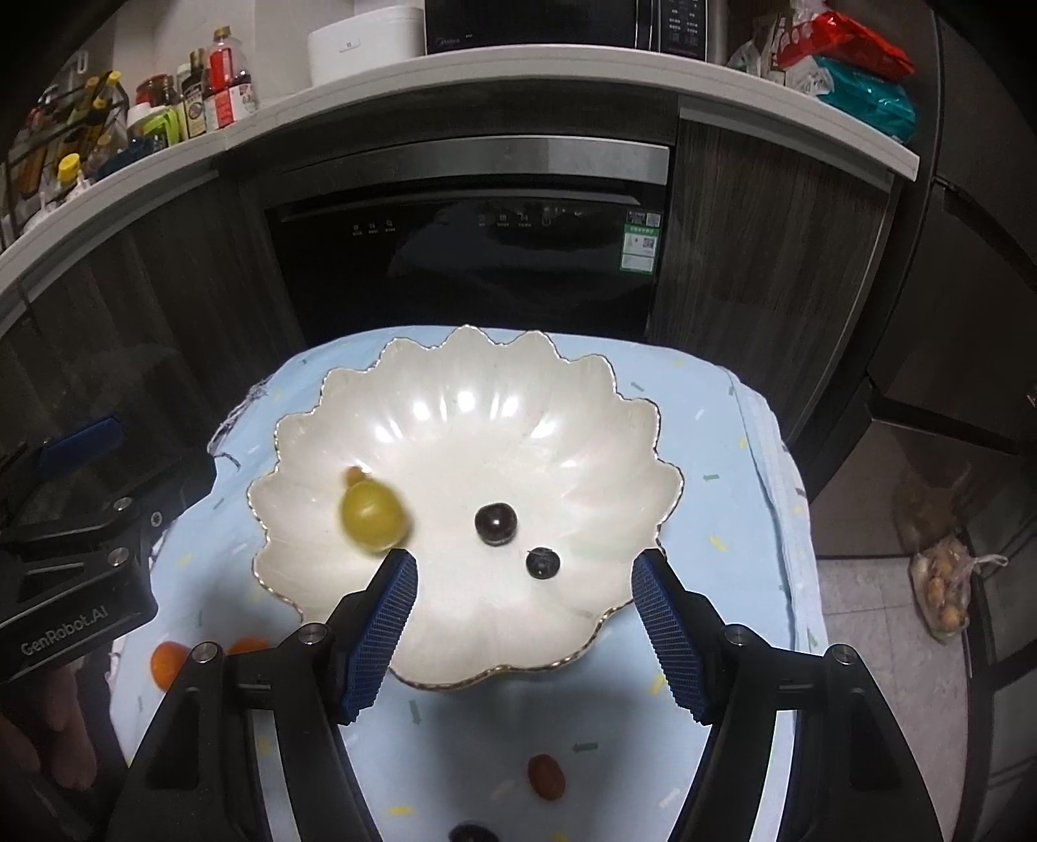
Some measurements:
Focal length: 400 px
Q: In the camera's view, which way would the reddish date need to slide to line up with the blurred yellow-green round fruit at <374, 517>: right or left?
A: left
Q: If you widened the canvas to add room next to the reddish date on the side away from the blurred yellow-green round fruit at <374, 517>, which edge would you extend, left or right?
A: right
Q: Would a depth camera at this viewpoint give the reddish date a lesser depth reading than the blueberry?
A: yes
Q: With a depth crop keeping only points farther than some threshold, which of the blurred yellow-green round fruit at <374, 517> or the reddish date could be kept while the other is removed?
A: the blurred yellow-green round fruit
